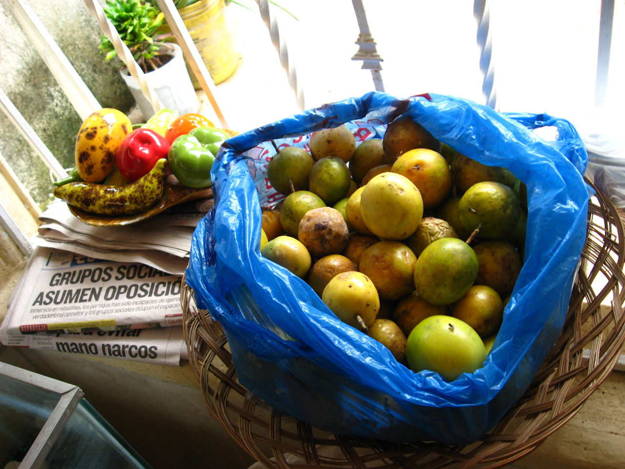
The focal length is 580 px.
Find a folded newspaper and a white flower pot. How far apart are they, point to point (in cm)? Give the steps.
Folded newspaper: pixel (124, 239), depth: about 77.7 cm
White flower pot: pixel (166, 86), depth: about 112.6 cm
Offset in the image plane: about 29.3 cm
Depth offset = 112.6 - 77.7 = 34.9 cm
Distance = sqrt(offset in the image plane^2 + depth offset^2) = sqrt(29.3^2 + 34.9^2) = 45.6 cm
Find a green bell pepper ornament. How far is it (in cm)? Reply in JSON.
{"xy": [196, 155], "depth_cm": 72.3}
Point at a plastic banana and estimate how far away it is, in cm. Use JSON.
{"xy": [117, 194], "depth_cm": 74.1}
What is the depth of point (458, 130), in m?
0.591
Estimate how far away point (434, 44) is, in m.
1.243
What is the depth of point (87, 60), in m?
1.184
